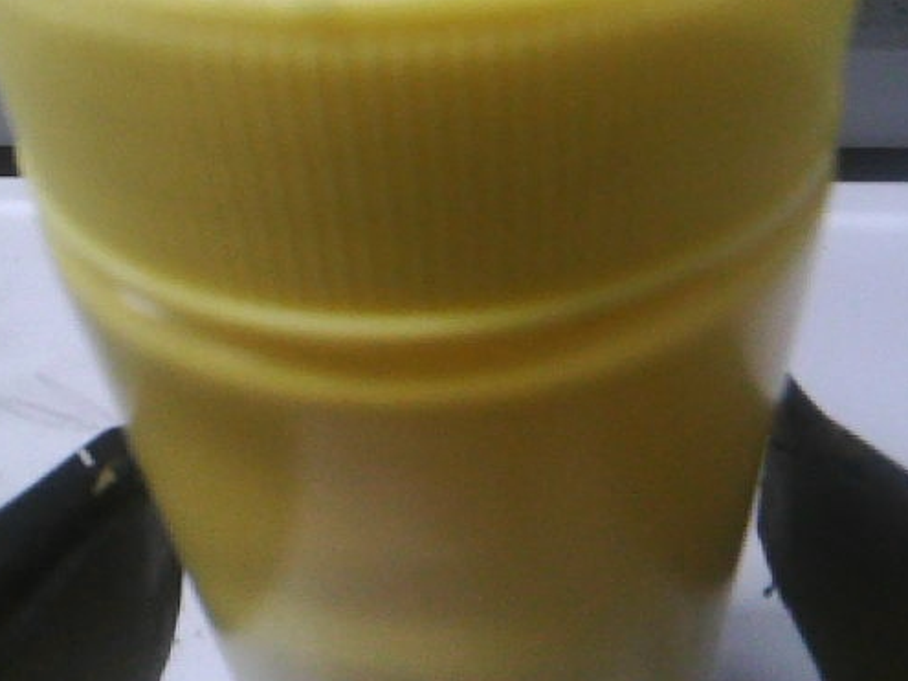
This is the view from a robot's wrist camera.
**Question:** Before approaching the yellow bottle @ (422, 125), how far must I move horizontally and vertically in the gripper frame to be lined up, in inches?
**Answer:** left: 0.2, up: 1.7

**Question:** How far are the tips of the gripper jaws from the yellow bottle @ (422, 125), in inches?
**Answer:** 1.8

